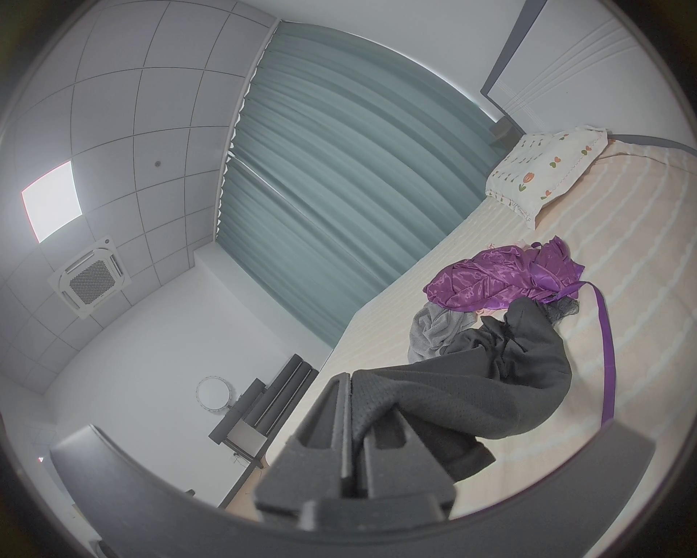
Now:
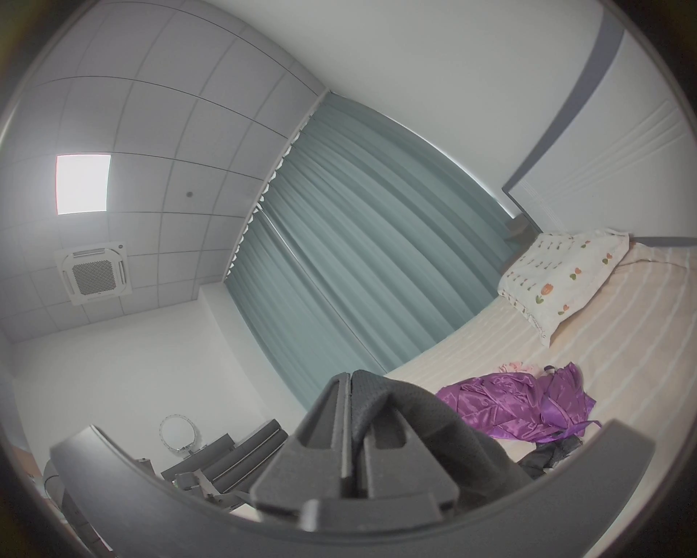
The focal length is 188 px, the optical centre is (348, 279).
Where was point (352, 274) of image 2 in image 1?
[340, 197]
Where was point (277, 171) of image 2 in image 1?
[241, 113]
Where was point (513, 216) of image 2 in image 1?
[496, 120]
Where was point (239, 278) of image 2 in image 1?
[229, 231]
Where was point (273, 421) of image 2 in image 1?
[295, 355]
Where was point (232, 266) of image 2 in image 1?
[219, 222]
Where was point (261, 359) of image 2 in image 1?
[271, 303]
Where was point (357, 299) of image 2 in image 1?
[349, 222]
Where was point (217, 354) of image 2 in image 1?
[229, 310]
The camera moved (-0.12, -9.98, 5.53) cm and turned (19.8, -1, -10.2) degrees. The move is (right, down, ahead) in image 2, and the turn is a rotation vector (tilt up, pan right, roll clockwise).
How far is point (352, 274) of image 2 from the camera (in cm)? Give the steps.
Same point in image 1: (340, 197)
Lens distortion: small
With the camera's turn undone = (340, 197) rotated by (-19.8, 1, 10.2) degrees = (352, 266)
Parallax in y = 266 - 274 = -8 px, too small to triangulate
Depth by eye ~ 179.1 cm
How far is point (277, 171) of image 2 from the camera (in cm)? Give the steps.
Same point in image 1: (241, 113)
Lens distortion: too large to triangulate
Depth by eye ~ 208.8 cm
